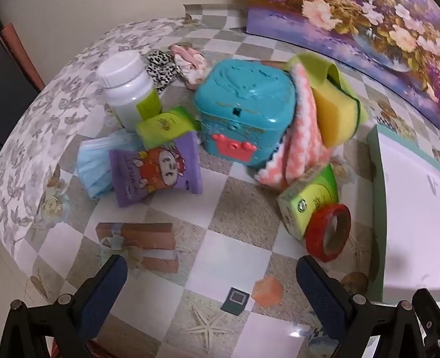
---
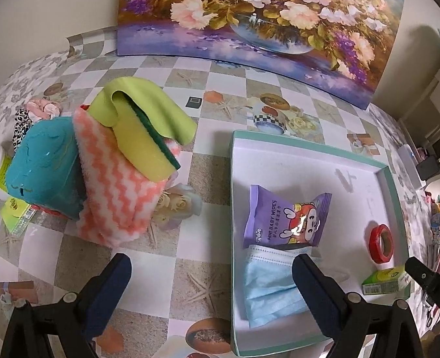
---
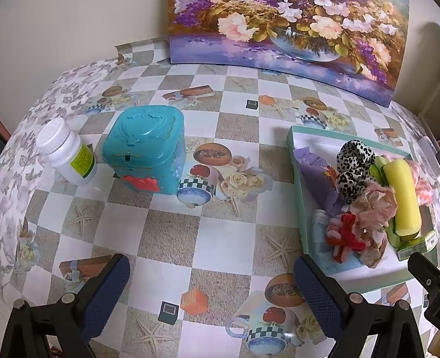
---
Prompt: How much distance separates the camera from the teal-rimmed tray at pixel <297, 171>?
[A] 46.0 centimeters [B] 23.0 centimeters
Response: [B] 23.0 centimeters

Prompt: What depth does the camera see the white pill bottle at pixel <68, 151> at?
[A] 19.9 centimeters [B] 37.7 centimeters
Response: [A] 19.9 centimeters

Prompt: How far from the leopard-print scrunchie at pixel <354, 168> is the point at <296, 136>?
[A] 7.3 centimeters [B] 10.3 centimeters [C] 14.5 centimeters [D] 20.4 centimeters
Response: [B] 10.3 centimeters

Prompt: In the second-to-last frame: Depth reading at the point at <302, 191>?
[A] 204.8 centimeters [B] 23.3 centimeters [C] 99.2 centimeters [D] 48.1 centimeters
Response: [B] 23.3 centimeters

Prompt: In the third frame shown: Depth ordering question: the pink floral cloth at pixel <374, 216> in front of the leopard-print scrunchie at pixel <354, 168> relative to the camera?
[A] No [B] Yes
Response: [B] Yes

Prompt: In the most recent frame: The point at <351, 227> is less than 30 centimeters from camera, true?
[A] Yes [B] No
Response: [A] Yes

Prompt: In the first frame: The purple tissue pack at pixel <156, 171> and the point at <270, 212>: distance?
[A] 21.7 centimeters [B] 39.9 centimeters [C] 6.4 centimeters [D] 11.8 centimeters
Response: [D] 11.8 centimeters

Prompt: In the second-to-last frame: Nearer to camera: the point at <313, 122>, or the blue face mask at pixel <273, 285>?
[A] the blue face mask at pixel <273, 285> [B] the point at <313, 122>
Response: [A] the blue face mask at pixel <273, 285>

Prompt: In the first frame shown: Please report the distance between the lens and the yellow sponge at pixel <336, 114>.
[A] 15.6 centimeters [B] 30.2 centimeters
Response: [A] 15.6 centimeters

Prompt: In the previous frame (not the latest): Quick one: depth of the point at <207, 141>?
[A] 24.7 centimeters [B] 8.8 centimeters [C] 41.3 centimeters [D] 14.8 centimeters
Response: [A] 24.7 centimeters

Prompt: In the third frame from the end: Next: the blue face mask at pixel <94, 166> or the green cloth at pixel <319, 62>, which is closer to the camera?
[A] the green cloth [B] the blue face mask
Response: [A] the green cloth

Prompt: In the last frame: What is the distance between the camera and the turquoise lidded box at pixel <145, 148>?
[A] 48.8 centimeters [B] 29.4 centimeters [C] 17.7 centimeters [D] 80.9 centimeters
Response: [C] 17.7 centimeters

